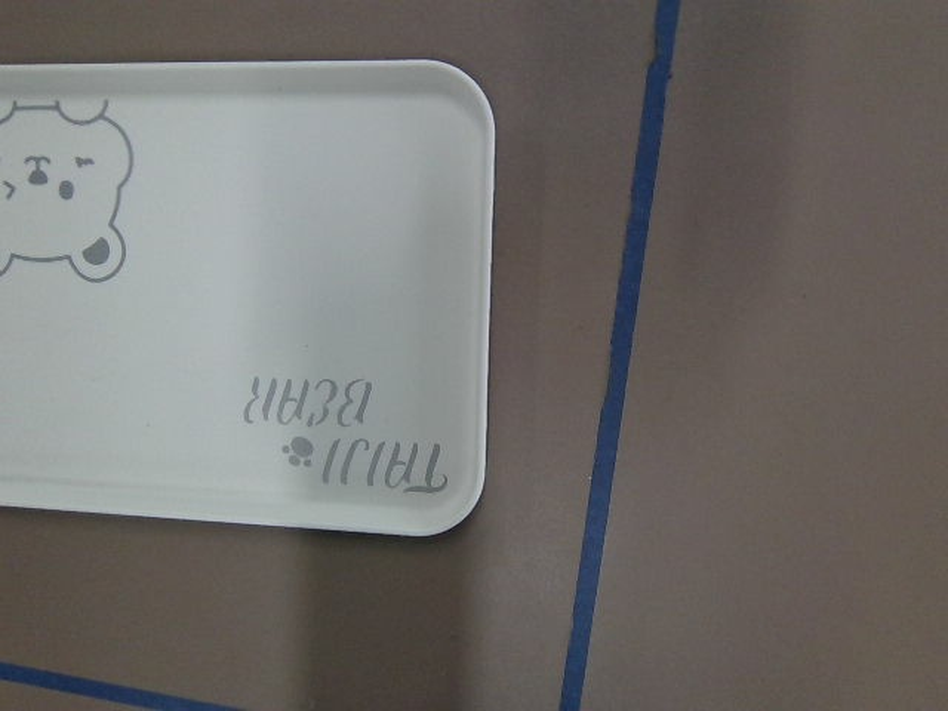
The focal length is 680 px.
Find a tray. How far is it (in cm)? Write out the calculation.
Position in the image: (245, 248)
Edges: (246, 64), (246, 522)
Apparent size = 522 - 64 = 458 px
Real size ≈ 22.7 cm
Distance from the camera = focal length · real size / apparent size = 680 · 22.7 / 458 = 33.7 cm
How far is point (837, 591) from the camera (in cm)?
32.8
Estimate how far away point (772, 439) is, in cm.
32.5
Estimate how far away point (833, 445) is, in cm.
32.2
